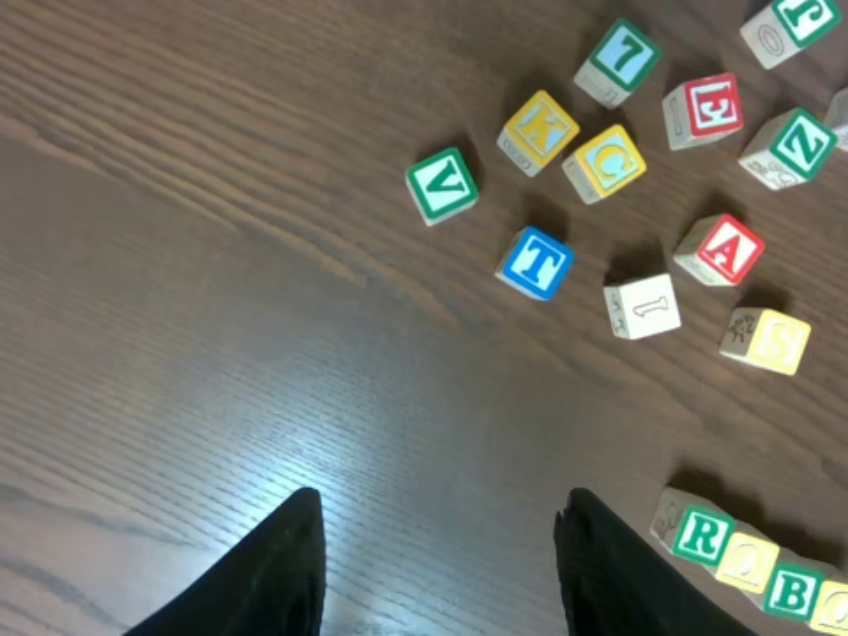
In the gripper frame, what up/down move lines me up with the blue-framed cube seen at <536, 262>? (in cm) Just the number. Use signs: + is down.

3.5

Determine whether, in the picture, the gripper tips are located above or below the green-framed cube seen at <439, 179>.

below

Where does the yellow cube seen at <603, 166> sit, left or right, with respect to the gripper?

right

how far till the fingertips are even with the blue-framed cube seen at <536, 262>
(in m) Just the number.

0.218

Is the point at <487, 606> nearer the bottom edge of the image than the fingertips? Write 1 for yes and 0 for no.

1

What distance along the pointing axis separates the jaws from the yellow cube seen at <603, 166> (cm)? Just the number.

23.9

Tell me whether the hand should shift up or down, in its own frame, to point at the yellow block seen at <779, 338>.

down

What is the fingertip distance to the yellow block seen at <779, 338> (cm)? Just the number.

28.9

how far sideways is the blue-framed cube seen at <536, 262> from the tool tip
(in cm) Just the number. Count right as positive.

5.3

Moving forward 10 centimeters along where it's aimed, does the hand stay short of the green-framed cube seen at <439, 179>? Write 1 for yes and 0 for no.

1

